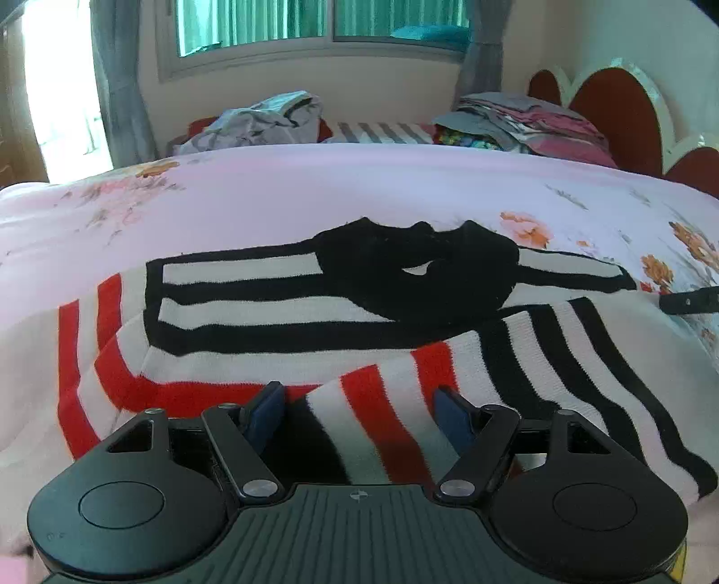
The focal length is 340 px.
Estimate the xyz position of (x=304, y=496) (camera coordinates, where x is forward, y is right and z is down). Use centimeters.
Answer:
(5.8, -1.1, 3.7)

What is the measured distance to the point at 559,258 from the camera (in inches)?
9.25

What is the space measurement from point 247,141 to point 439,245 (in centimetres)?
107.3

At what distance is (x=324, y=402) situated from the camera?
0.439 feet

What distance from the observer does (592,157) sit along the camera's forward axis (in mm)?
807

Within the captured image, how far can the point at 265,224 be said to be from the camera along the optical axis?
0.813 feet

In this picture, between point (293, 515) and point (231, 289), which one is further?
point (231, 289)

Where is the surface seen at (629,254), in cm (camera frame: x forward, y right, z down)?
(25.8, 27.5, -5.7)

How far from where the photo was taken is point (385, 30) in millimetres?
1404

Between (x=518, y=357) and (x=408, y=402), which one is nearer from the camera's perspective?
(x=408, y=402)

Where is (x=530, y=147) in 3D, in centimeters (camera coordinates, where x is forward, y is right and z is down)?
(82.2, 50.4, -48.9)

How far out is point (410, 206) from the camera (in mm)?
280

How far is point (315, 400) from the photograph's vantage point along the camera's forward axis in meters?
0.135

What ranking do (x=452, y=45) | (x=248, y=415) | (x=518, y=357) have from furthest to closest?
(x=452, y=45), (x=518, y=357), (x=248, y=415)

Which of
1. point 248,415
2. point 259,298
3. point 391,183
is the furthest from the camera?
point 391,183

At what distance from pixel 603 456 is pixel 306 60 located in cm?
182.5

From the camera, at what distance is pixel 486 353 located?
155 mm

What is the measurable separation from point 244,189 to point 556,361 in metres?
0.294

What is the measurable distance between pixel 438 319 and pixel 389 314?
0.027 m

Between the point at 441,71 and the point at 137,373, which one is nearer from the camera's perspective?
the point at 137,373

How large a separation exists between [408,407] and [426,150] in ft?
1.185

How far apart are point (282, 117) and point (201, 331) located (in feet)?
4.051

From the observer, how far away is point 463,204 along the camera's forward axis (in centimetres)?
29.2
